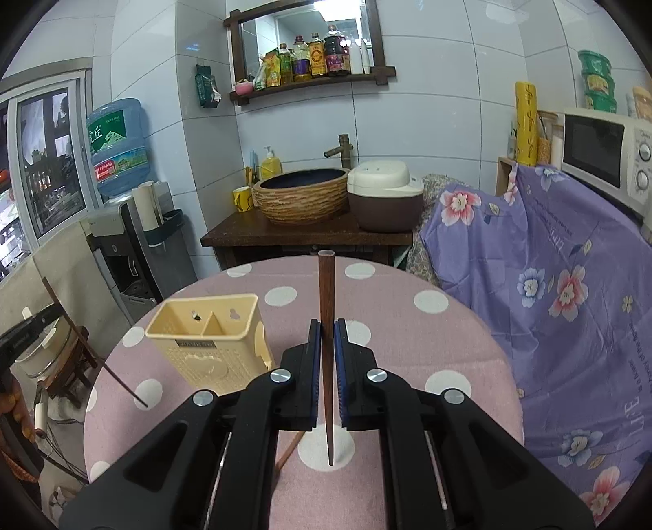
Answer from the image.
**distance from camera to pixel x=280, y=79?
[A] 72.5 inches
[B] 49.9 inches
[C] 34.3 inches
[D] 23.6 inches**
C

**How much is the distance from pixel x=443, y=171 to pixel x=375, y=168?
[A] 44.5 inches
[B] 20.7 inches**
B

**Quick one: depth of pixel x=124, y=296?
[A] 35.5 inches
[B] 21.9 inches
[C] 13.5 inches
[D] 57.6 inches**
A

**So how far away from us is pixel x=443, y=171 in this picture?
[A] 40.6 inches
[B] 24.2 inches**
A

**Please tell me the depth of pixel x=375, y=168 as seen from the camera.
[A] 28.5 inches
[B] 45.2 inches**
A

